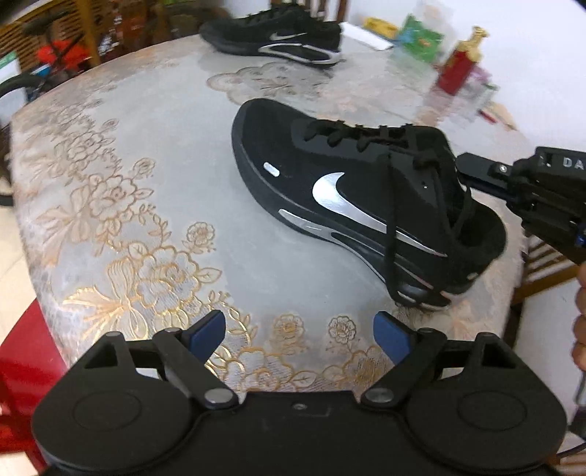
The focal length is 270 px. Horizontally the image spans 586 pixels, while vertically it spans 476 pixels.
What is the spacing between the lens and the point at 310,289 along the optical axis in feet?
0.78

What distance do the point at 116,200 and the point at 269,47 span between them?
1.390 feet

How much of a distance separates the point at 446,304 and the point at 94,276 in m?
0.33

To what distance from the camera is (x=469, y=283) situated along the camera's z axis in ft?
0.68

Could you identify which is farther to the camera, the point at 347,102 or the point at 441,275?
the point at 347,102

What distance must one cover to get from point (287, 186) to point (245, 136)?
70mm

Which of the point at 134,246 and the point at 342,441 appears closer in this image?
the point at 342,441

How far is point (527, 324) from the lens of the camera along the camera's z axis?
2.975 feet

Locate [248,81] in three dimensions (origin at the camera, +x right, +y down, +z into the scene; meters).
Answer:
(-0.086, -0.281, 0.387)

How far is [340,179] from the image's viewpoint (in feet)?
0.69

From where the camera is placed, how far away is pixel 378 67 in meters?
0.57

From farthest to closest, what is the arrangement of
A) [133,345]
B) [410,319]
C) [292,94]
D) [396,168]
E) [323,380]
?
[292,94]
[410,319]
[323,380]
[396,168]
[133,345]

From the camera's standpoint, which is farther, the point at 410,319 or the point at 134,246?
the point at 410,319

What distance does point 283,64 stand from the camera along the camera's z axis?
44.8 cm

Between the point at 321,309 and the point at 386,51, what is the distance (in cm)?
89.0

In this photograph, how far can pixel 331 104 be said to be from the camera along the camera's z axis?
0.40 meters

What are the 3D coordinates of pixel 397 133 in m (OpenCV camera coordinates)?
(0.085, -0.102, 0.212)

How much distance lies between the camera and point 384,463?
39mm

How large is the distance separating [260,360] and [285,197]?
5.44 inches

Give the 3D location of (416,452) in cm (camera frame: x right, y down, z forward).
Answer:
(2.4, 4.1, 4.0)

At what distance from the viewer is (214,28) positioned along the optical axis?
38.9cm

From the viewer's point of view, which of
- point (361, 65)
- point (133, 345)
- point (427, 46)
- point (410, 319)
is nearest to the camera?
point (133, 345)

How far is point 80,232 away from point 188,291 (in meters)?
0.14
